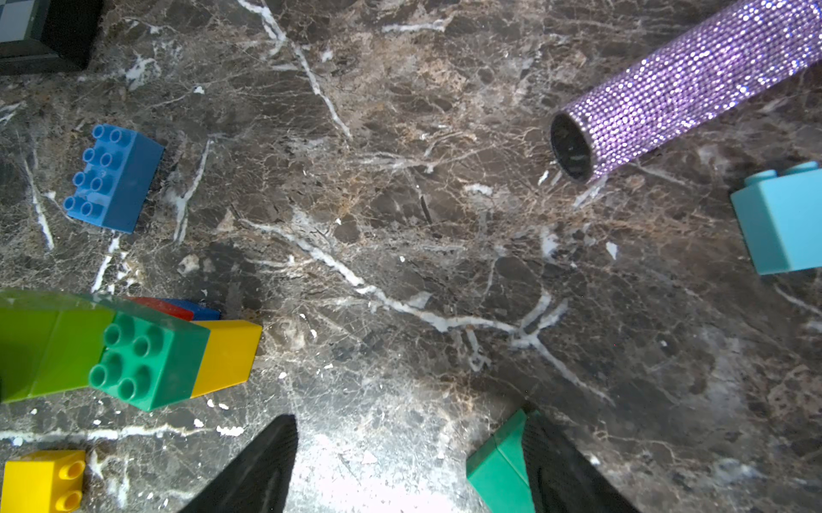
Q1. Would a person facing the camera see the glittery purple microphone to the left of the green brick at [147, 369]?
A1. yes

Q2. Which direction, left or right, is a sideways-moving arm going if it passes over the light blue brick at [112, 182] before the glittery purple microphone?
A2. right

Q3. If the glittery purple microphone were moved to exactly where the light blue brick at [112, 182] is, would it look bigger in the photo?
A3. no

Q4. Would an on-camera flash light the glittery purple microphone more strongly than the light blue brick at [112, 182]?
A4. yes

